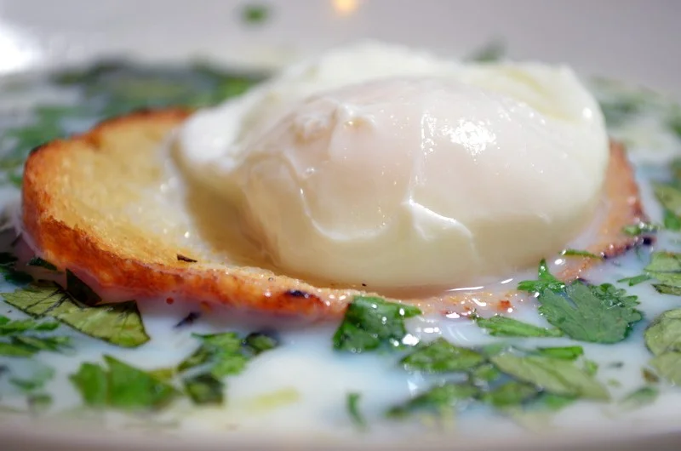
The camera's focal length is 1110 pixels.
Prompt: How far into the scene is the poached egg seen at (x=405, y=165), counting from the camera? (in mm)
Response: approximately 178 millimeters

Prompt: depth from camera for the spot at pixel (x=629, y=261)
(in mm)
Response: approximately 191 millimeters

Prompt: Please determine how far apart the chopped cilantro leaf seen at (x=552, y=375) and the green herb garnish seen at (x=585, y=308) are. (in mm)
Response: approximately 19 millimeters

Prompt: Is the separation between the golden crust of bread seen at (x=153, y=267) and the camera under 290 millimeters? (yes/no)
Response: yes

